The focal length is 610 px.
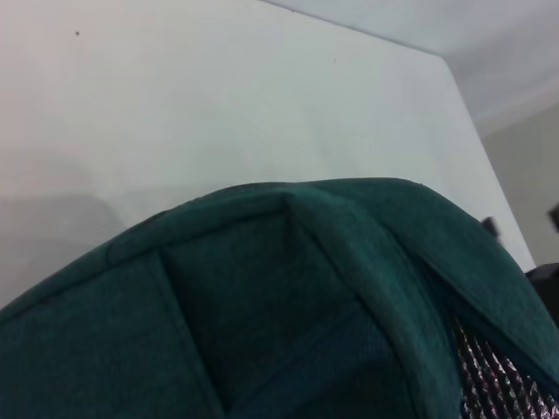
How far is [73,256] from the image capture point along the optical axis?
308 mm

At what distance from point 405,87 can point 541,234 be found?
3.250 feet

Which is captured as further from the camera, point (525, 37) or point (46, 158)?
point (525, 37)

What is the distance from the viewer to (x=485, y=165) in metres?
0.82

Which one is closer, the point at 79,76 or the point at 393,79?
the point at 79,76

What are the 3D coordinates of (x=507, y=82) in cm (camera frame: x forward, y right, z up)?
(109.7, 40.4, 22.7)

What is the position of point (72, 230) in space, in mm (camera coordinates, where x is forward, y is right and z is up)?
(313, -105, -10)

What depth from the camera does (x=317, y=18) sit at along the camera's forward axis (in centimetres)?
60.6

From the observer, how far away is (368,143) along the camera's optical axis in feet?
1.96

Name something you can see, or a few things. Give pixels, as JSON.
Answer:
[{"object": "blue bag", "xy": [265, 324]}]

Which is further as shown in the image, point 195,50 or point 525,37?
point 525,37

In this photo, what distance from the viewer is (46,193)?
0.31 meters

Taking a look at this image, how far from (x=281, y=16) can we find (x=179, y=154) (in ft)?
0.74

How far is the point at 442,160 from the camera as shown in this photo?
71.8 cm

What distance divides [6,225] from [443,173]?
0.53 meters

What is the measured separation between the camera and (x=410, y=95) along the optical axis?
715 millimetres

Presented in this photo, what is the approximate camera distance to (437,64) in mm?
820

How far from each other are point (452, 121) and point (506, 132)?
83.2 cm
